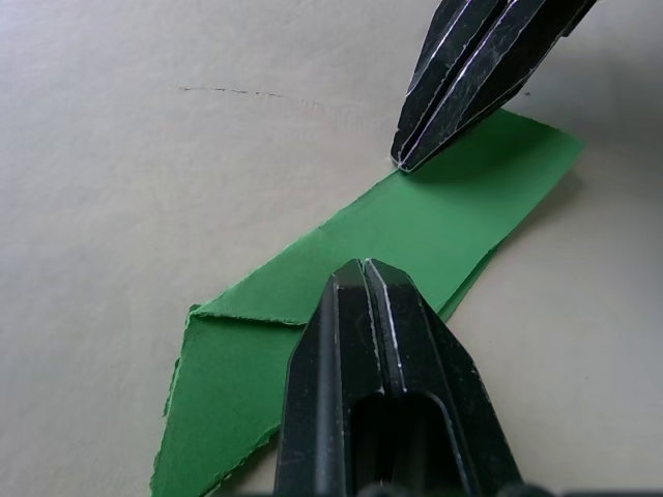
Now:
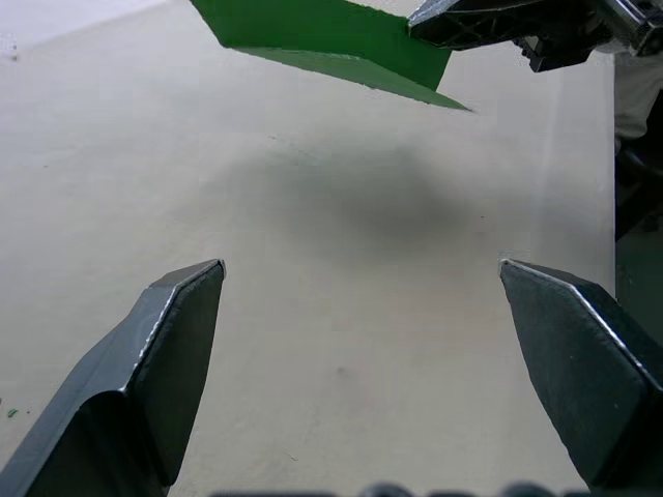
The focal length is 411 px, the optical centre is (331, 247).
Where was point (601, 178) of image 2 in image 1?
out of view
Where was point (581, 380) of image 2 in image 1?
on the gripper
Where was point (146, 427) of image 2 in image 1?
on the gripper
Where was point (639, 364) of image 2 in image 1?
on the gripper
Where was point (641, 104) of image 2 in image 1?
out of view
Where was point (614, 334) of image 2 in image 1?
on the gripper
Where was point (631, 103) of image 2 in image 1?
out of view
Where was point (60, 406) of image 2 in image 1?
on the gripper
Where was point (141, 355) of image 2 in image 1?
on the gripper
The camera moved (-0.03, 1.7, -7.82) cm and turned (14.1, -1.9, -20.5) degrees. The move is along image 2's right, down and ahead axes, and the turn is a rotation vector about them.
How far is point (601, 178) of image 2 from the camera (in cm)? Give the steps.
Same point in image 1: out of view, so can't triangulate
Depth ≈ 30.6 cm
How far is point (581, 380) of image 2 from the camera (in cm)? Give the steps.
Same point in image 1: it moves with the camera, so can't triangulate
Depth ≈ 7.1 cm
